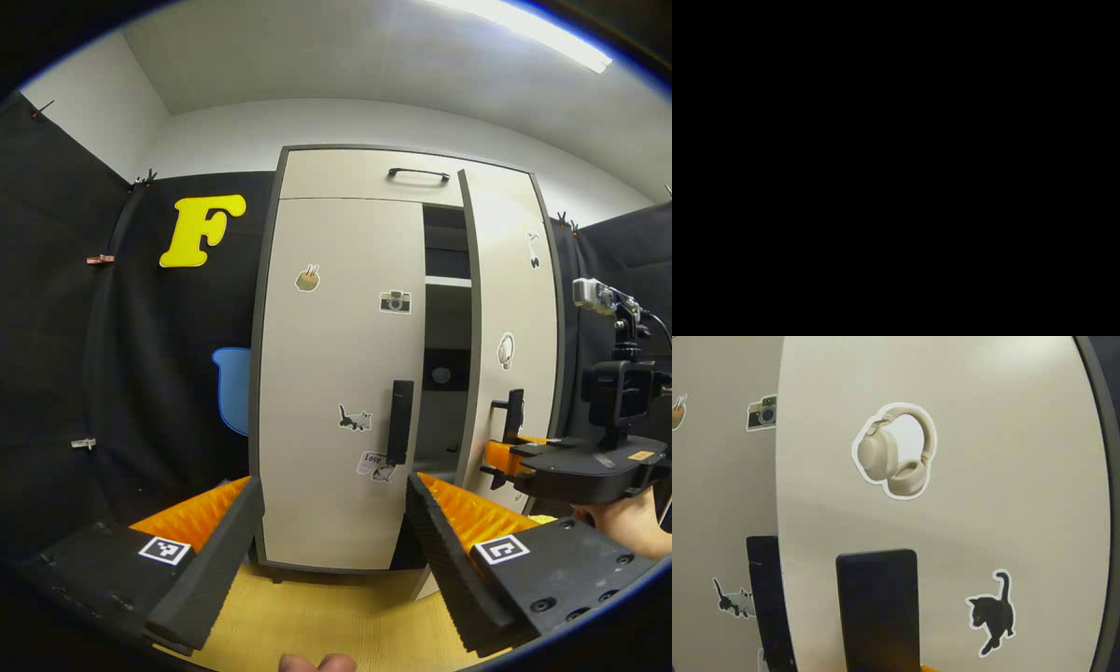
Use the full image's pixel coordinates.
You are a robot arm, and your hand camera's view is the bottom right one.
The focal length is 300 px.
The black cat sticker @ (991, 613) lies at roughly 136 millimeters from the camera.
The distance between the lens and pixel (894, 529) is 126 millimeters.
Pixel (946, 457) lies at roughly 134 millimeters from the camera.
From the lens, pixel (1045, 554) is about 143 millimeters away.
The range from the camera to pixel (1030, 481) is 143 millimeters.
